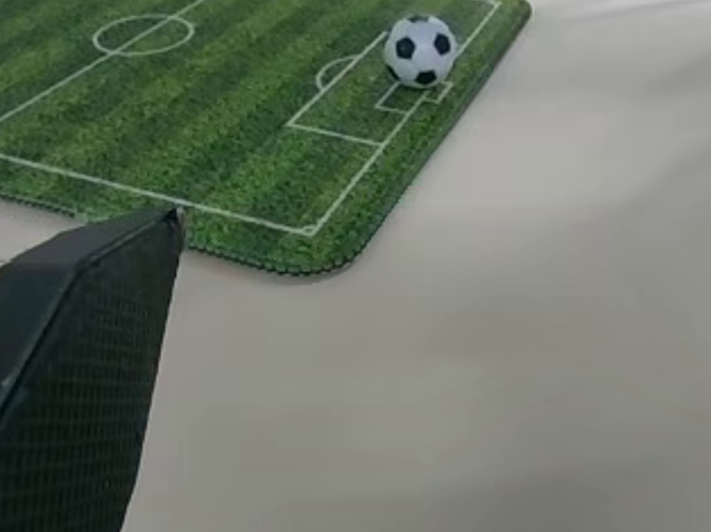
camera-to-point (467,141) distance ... 10.1 inches
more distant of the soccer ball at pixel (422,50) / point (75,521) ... the soccer ball at pixel (422,50)
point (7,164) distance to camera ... 9.5 inches
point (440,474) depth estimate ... 6.2 inches
